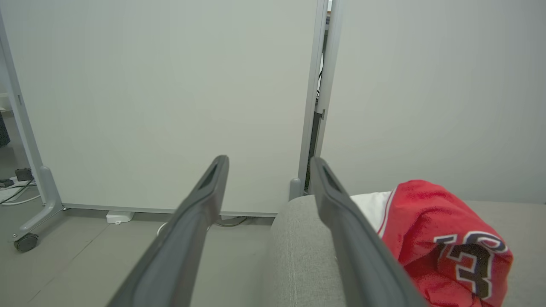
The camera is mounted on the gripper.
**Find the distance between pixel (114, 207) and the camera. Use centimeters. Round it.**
It's 81 centimeters away.

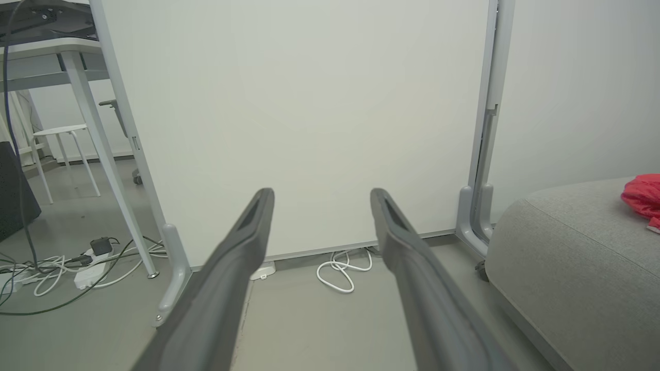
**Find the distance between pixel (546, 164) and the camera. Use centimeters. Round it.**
It's 84 centimeters away.

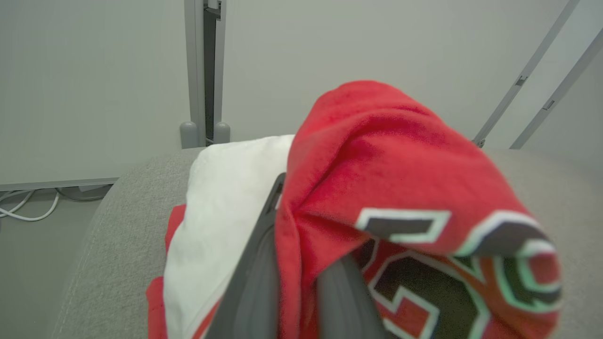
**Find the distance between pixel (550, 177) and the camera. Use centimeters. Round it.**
It's 40 centimeters away.

